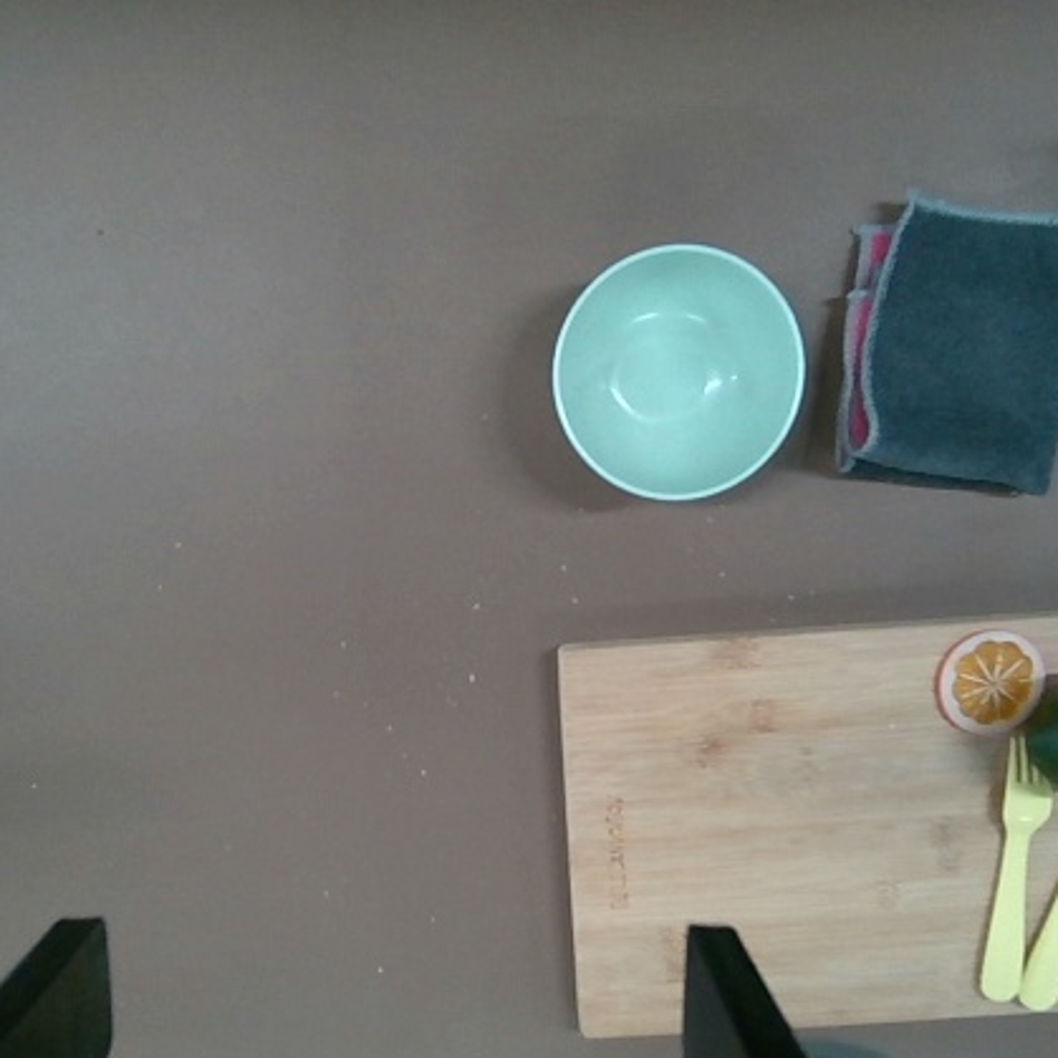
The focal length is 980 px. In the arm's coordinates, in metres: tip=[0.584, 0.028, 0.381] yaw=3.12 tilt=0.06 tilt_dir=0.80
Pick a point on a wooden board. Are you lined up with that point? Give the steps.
Wooden board: pixel (776, 789)
Where the gripper would land: (470, 591)
Gap right in the picture ≈ 0.170 m
Gap up in the picture ≈ -0.111 m
Picture right, in the arm's axes = (cos(yaw), sin(yaw)) = (cos(3.12), sin(3.12)) = (-1.000, 0.022)
Picture up, in the arm's axes = (-sin(yaw), cos(yaw)) = (-0.022, -1.000)
Move = gap right * picture right + gap up * picture up = 0.170 * (-1.000, 0.022) + (-0.111) * (-0.022, -1.000) = (-0.168, 0.115) m
Target = tip + move = (0.584, 0.028) + (-0.168, 0.115) = (0.416, 0.143) m
Distance to move = sqrt((-0.168)^2 + 0.115^2) = 0.204 m
Lined up (within 0.02 m)? 0.204 >= 0.02, so no
